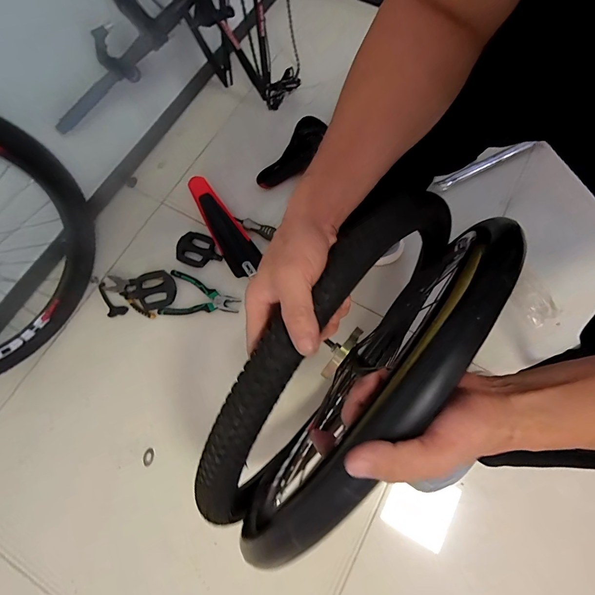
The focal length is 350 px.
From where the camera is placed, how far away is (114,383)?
0.79m

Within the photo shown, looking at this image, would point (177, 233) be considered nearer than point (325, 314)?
No

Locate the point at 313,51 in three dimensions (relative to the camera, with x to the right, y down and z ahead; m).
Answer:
(0.045, -0.701, 1.005)

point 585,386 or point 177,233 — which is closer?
point 585,386

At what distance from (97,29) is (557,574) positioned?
1.30 m

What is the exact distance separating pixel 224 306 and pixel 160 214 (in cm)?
31.3

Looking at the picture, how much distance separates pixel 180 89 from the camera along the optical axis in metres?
0.97

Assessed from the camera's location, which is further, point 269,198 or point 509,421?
point 269,198

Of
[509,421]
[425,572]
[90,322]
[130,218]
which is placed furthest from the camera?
[130,218]

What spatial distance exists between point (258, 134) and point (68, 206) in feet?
1.73

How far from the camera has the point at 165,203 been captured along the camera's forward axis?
3.070 feet

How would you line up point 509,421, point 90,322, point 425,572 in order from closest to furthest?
point 509,421
point 425,572
point 90,322

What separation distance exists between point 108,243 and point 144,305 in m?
0.20

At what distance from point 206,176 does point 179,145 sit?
0.512 ft

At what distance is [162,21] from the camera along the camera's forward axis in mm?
650

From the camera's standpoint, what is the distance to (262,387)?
0.990 feet

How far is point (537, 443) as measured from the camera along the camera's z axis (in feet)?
0.84

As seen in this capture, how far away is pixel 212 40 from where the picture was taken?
0.98 m

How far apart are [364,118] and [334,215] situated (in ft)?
0.29

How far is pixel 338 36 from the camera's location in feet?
3.22

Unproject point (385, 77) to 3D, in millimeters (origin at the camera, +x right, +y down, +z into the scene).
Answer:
(75, -188, 301)

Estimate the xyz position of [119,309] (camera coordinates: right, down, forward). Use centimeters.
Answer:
(-41.9, 2.9, 83.0)

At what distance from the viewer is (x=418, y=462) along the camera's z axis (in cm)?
22.9
